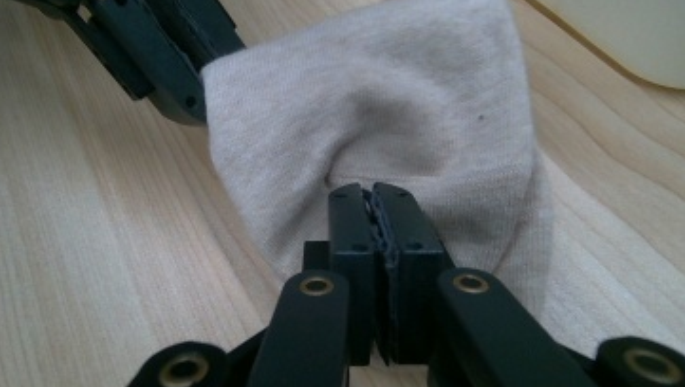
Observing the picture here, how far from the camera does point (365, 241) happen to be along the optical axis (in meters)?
0.07

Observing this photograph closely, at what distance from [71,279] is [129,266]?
0.060 ft

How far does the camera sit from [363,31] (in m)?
0.09

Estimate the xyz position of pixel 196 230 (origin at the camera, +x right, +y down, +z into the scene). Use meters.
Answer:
(-0.046, 0.011, 0.127)

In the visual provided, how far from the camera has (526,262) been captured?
0.308 feet

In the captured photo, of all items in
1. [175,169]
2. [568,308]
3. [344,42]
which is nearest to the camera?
[344,42]

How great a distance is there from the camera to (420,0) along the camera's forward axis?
0.09m

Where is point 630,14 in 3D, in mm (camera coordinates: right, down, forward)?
(88, -55, 127)

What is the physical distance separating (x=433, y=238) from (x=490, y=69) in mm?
41

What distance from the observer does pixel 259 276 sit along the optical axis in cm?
12.0

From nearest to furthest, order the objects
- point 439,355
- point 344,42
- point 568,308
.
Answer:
point 439,355 < point 344,42 < point 568,308

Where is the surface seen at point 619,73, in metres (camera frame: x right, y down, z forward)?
(0.096, -0.042, 0.144)

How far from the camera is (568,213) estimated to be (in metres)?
0.12

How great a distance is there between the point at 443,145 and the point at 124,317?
10.0 centimetres

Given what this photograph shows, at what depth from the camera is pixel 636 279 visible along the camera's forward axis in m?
0.12

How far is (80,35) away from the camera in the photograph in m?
0.10

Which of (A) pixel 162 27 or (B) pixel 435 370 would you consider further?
(A) pixel 162 27

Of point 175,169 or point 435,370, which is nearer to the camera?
point 435,370

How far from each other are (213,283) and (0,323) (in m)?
0.06

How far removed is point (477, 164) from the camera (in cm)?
8.7

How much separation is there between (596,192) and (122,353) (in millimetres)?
146

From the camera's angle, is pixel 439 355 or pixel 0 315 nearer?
pixel 439 355

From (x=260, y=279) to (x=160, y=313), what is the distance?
30 mm
